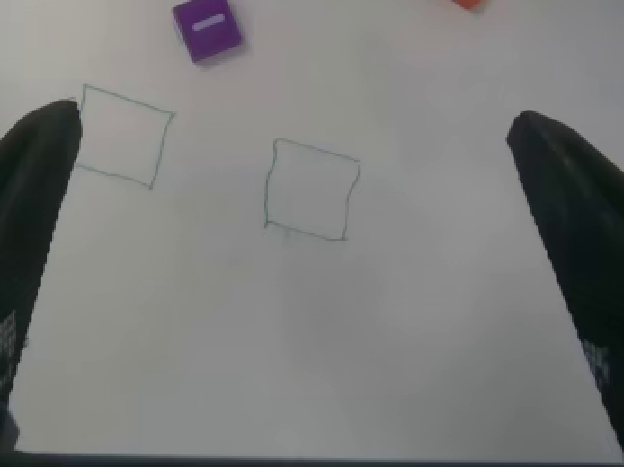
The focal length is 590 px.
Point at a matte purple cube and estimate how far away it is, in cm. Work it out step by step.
Pixel: (204, 17)
Endpoints: (181, 36), (233, 15)
Span in the image = √((233 - 181)² + (36 - 15)²) = 56 px
Physical span ≈ 3.0 cm
Distance = focal length × physical span / span in the image = 590 × 3.0 / 56 = 31.6 cm
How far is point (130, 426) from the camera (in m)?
0.321
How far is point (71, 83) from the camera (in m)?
0.325
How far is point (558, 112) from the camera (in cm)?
33.7
